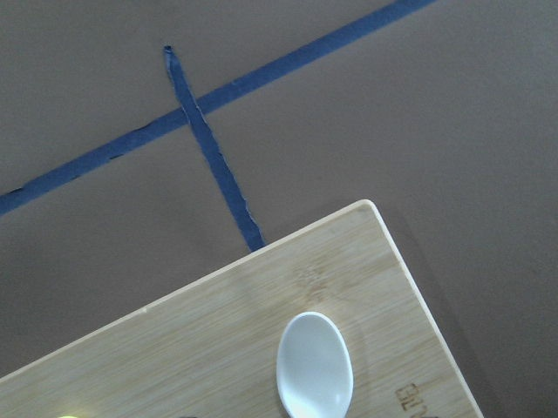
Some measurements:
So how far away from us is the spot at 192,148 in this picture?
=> About 21.4 cm.
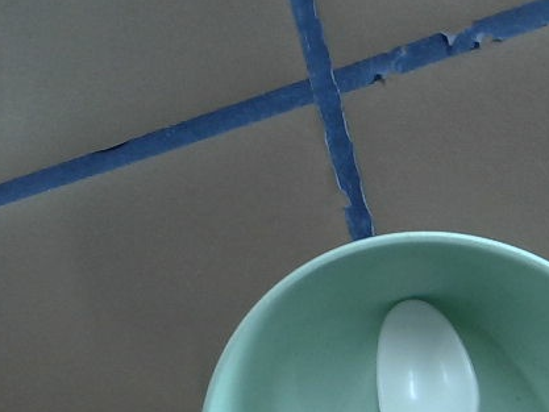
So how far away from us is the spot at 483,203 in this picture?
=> About 21.2 cm.
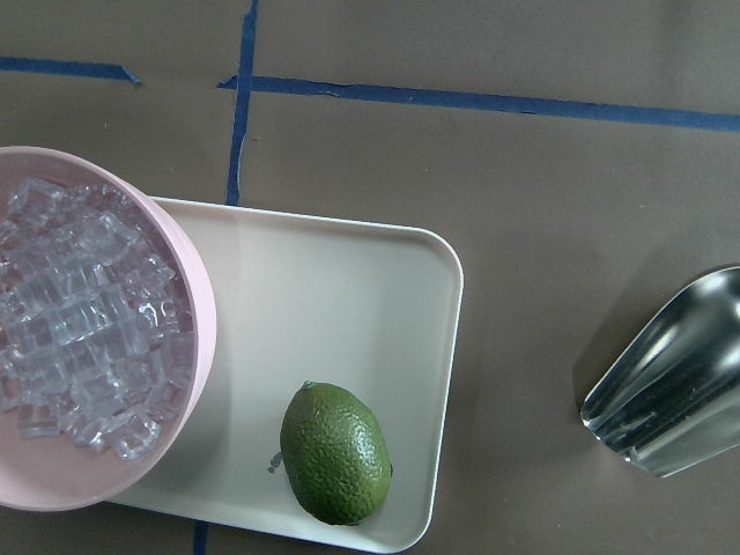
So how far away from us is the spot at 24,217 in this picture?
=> About 33.1 cm.
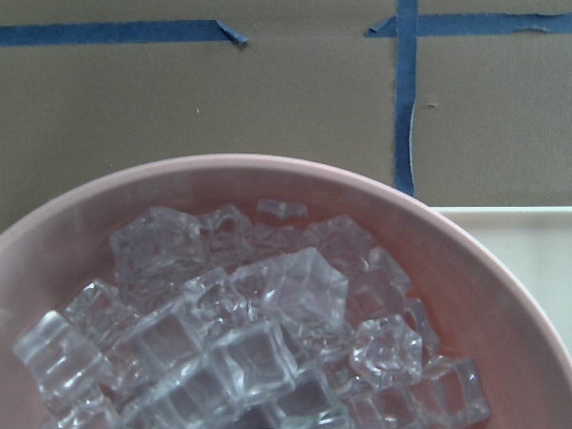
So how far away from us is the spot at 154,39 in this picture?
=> About 21.2 cm.
